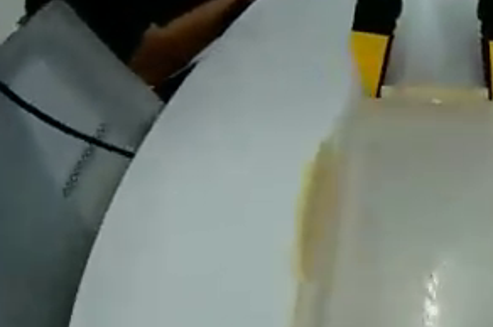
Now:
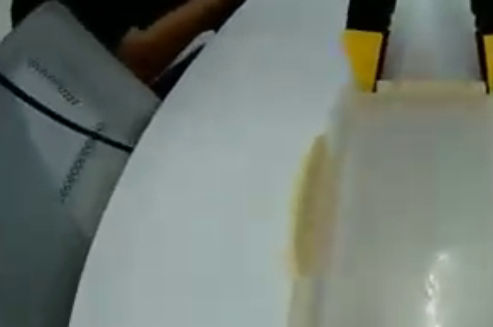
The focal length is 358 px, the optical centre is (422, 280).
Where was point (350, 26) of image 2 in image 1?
[356, 28]
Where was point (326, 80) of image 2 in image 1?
[330, 85]
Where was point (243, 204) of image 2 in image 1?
[248, 207]
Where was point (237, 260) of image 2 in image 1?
[241, 262]
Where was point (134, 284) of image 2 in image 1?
[136, 285]
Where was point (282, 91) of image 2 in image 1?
[287, 96]
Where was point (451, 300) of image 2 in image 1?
[456, 302]
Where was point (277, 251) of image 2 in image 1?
[282, 254]
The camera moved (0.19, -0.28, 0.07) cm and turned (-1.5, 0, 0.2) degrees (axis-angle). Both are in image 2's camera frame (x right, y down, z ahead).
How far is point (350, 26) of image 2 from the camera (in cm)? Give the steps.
In image 1: (356, 28)
Lens distortion: too large to triangulate
Estimated depth ≈ 14.4 cm
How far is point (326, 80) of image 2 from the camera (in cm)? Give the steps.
In image 1: (330, 85)
Lens distortion: too large to triangulate
Estimated depth ≈ 20.8 cm
